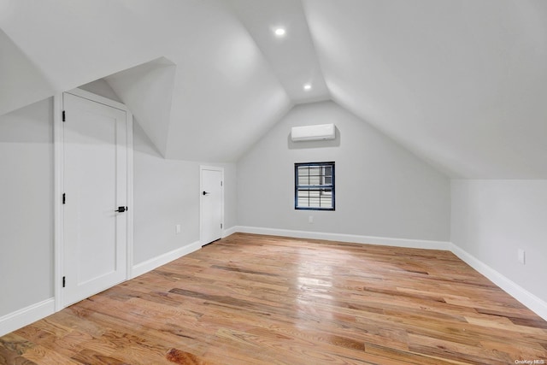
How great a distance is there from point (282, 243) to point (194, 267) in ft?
5.68

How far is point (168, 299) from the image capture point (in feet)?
7.19

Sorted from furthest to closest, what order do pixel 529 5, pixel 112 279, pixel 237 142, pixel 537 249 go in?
pixel 237 142, pixel 112 279, pixel 537 249, pixel 529 5

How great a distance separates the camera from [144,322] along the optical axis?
183 centimetres

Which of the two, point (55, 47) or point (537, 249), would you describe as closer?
point (55, 47)

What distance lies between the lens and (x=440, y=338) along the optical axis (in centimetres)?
163

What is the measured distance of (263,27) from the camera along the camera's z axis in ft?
7.69

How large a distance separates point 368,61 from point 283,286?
98.4 inches

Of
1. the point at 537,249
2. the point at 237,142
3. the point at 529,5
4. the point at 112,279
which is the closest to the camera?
the point at 529,5

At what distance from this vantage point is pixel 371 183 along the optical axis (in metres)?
4.10

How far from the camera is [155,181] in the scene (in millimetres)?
2982

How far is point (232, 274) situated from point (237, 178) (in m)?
2.64

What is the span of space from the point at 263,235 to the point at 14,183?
12.3 feet

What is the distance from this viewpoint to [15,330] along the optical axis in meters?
1.70

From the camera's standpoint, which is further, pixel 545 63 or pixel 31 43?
pixel 31 43

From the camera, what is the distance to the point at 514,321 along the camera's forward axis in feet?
5.98

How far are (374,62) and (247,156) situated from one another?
133 inches

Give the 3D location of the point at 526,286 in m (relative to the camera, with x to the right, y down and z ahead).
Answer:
(2.42, 1.00, 2.07)

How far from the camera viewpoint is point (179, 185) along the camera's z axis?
3.43 meters

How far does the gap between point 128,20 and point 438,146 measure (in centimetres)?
339

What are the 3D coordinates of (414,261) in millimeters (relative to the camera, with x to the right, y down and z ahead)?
(2086, 1179, 3219)

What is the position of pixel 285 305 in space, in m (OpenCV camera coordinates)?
(0.12, 1.18, 2.09)

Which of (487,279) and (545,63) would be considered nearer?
(545,63)
